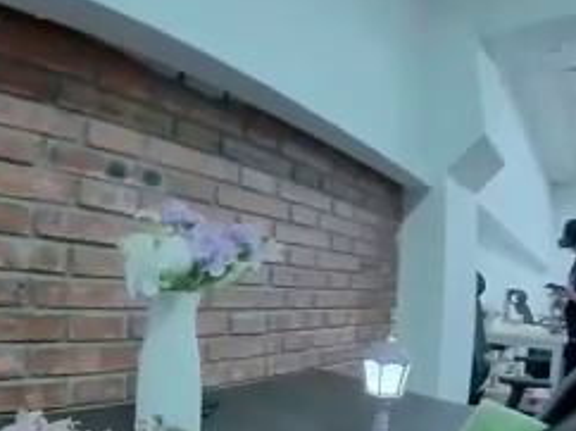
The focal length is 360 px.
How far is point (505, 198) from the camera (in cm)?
225.2
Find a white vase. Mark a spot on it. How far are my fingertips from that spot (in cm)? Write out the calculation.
Where the fingertips would meet: at (310, 427), depth: about 11.0 cm
White vase: at (167, 358), depth: about 46.1 cm
Forward = object depth - fingertip depth = 46.1 - 11.0 = 35.1 cm
Right of the fingertips: about -16.6 cm
Down from the fingertips: about 7.5 cm
Straight-line distance = sqrt(forward^2 + right^2 + down^2) = sqrt(35.1^2 + (-16.6)^2 + 7.5^2) = 39.5 cm
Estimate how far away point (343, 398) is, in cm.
77.5
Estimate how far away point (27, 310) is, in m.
0.52
